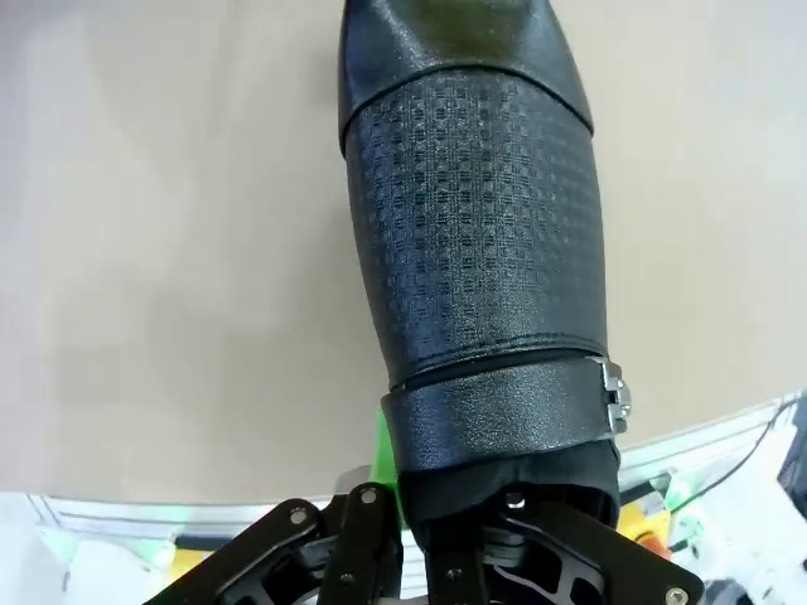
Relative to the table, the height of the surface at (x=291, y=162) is 0.000 m.
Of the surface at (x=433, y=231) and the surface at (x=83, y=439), the surface at (x=433, y=231) is higher.
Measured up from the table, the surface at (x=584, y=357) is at 0.099 m.
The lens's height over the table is 0.187 m.
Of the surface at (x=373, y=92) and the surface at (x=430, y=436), the surface at (x=430, y=436) is higher.
